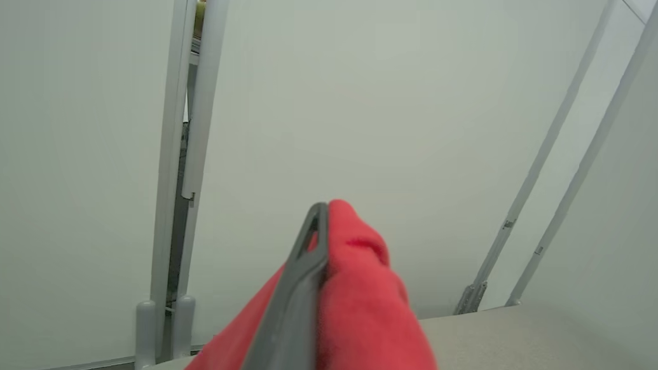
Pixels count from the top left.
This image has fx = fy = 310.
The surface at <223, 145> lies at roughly 60.6 centimeters from the camera.
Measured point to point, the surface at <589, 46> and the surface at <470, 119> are 47.9 centimeters apart.
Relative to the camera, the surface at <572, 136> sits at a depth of 95.8 centimeters.
